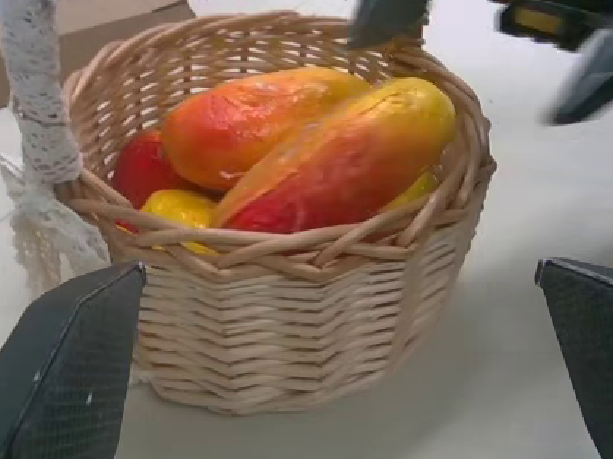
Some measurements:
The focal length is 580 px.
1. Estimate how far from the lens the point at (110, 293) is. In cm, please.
8.3
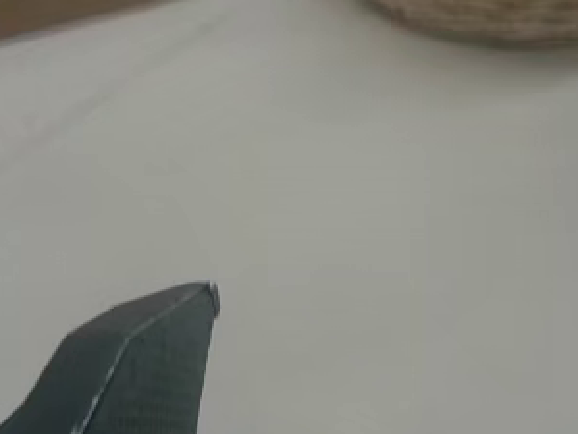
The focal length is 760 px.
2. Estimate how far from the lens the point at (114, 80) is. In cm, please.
40.6
